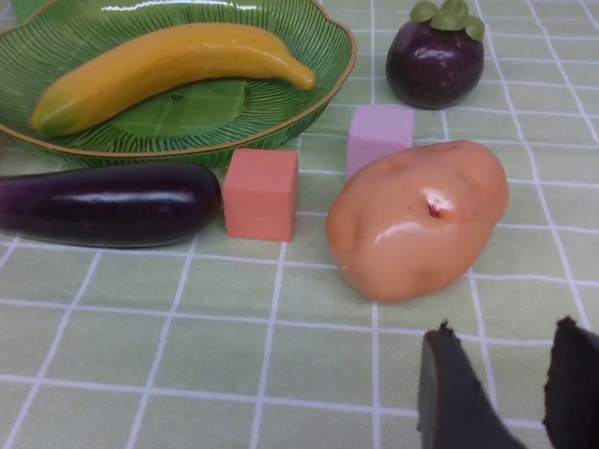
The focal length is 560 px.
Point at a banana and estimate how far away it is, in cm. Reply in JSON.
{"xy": [181, 55], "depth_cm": 36.3}
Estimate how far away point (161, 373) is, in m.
0.241
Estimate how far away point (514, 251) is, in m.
0.286
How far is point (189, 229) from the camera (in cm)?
27.4
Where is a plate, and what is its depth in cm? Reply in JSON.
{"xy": [209, 117], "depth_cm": 37.2}
